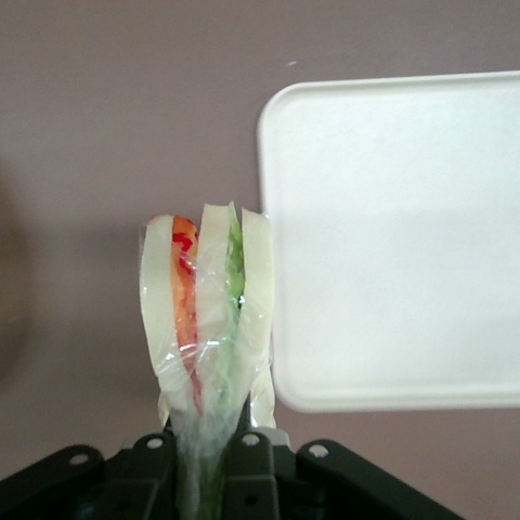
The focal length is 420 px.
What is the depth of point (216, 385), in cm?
12.4
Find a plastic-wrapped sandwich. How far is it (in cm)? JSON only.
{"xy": [206, 282], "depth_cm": 13.6}
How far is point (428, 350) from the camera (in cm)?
36.3
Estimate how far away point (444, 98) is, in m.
0.317
